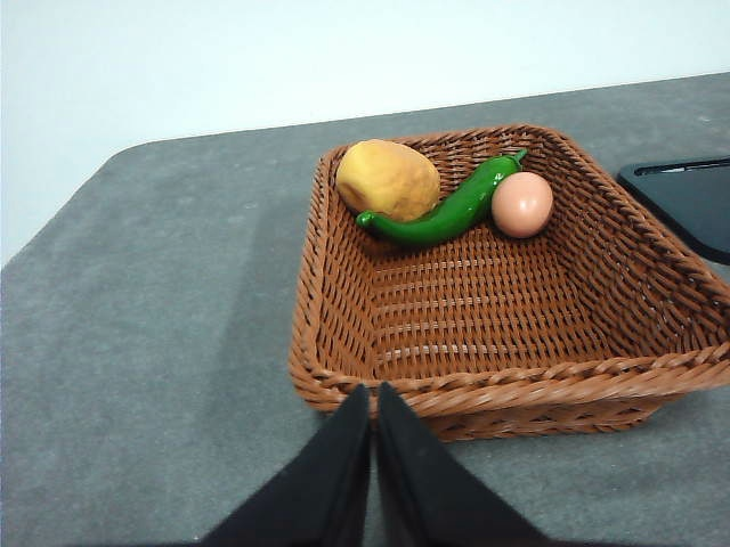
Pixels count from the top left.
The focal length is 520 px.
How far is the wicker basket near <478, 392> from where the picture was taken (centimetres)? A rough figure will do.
20 cm
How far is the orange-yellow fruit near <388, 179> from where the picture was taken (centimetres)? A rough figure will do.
35 cm
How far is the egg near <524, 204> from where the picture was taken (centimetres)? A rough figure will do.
36 cm
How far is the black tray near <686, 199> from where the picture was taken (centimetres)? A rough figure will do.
42 cm
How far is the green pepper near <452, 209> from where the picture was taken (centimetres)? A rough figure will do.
38 cm
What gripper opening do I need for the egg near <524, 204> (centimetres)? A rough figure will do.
4 cm
